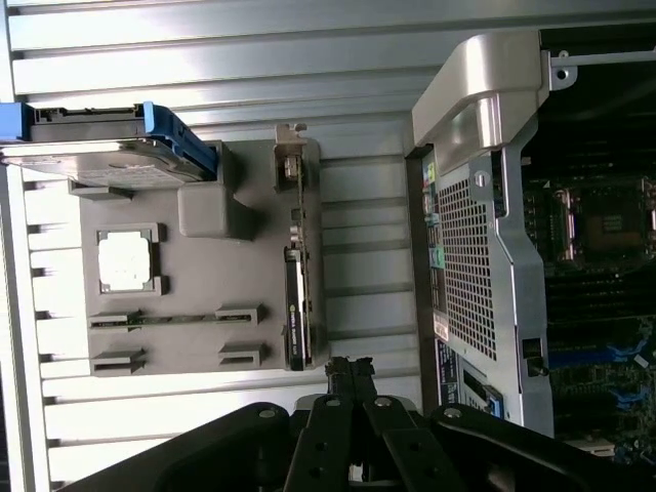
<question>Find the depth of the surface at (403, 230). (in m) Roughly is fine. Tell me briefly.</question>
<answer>0.37m.</answer>
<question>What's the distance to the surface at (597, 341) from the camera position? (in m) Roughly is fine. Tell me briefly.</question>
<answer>It's 0.36m away.</answer>
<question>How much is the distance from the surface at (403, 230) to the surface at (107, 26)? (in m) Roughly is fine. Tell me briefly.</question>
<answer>approx 0.33m</answer>
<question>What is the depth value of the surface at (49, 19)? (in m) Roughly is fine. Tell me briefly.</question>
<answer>Somewhere near 0.37m.</answer>
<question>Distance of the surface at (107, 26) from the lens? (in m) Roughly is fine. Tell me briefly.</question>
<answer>It's 0.37m away.</answer>
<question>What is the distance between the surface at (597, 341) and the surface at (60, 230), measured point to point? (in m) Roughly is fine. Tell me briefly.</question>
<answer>approx 0.50m</answer>
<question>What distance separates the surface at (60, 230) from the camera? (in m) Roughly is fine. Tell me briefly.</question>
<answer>Depth: 0.37m.</answer>
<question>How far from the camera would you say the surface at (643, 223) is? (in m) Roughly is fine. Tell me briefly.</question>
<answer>Estimated at 0.35m.</answer>
